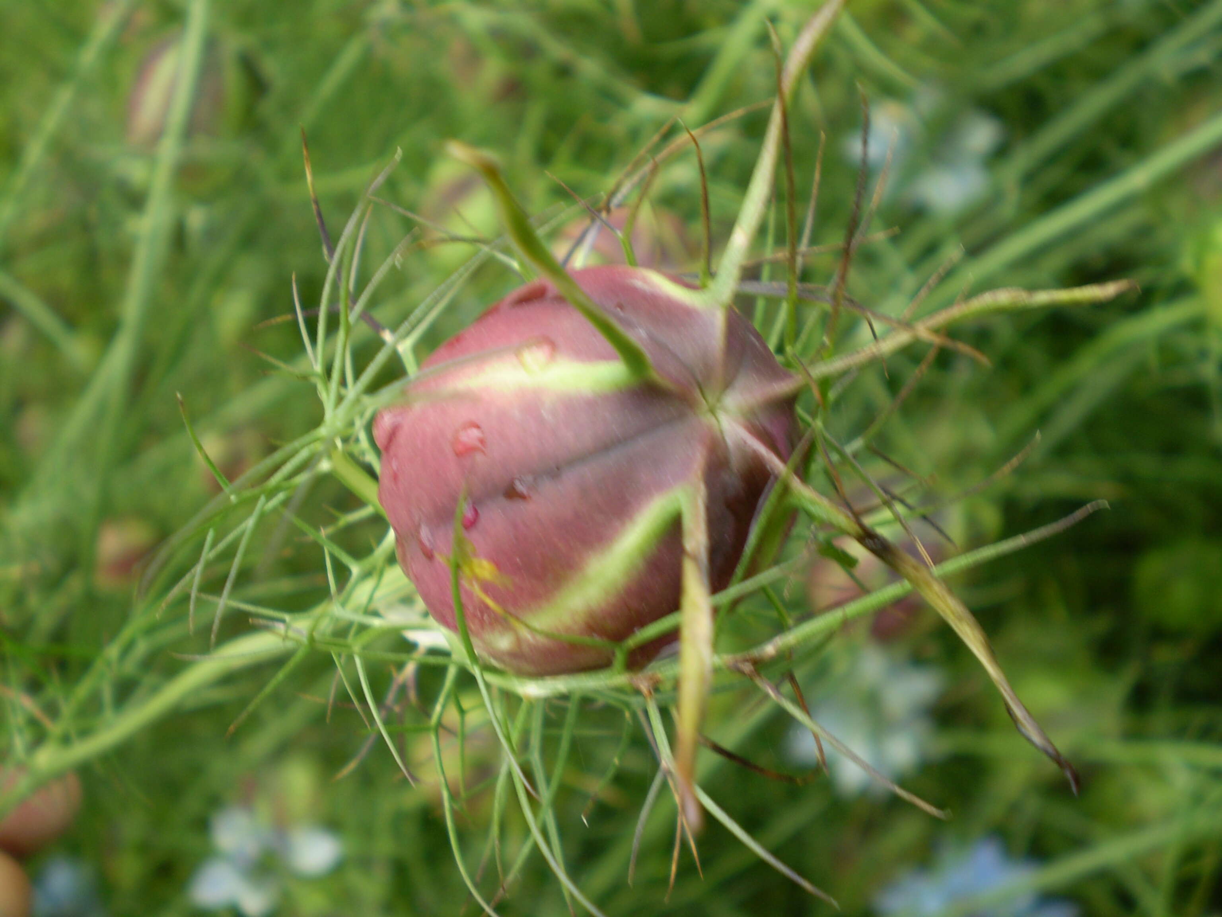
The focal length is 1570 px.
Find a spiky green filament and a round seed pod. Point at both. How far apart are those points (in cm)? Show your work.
Spiky green filament: pixel (925, 591), depth ≈ 8.7 cm
Round seed pod: pixel (579, 465), depth ≈ 9.1 cm
Gap across the image ≈ 2.1 cm
Depth gap = 9.1 - 8.7 = 0.4 cm
Straight-line distance = sqrt(gap across the image^2 + depth gap^2) = sqrt(2.1^2 + 0.4^2) = 2.1 cm
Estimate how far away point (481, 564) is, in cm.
9.4
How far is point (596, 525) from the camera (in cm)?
9.2
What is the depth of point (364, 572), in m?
0.110
